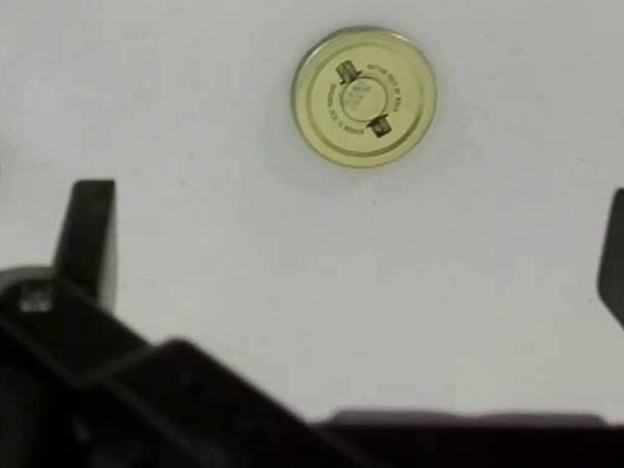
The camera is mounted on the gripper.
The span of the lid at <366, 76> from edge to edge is 67 mm.
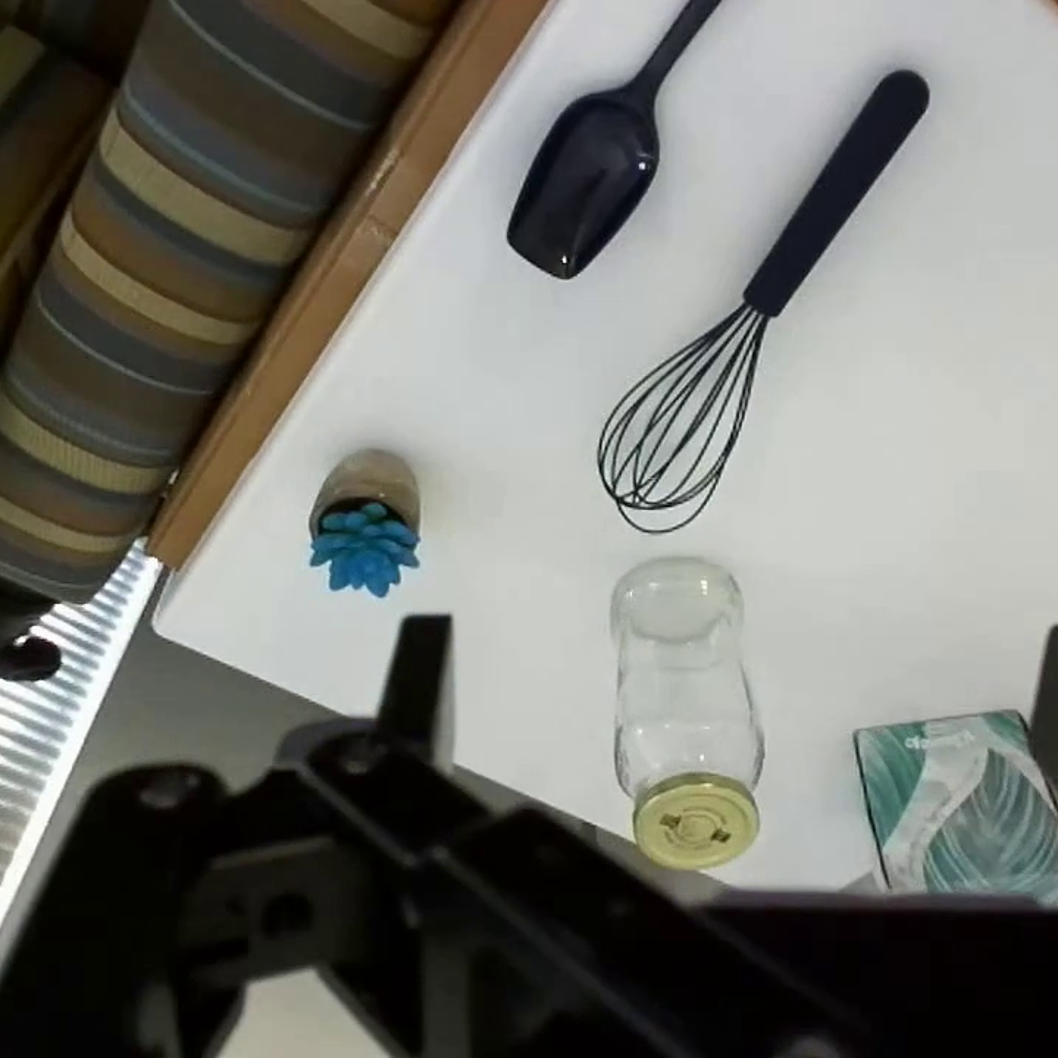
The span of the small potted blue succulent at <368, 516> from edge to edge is 60 mm.
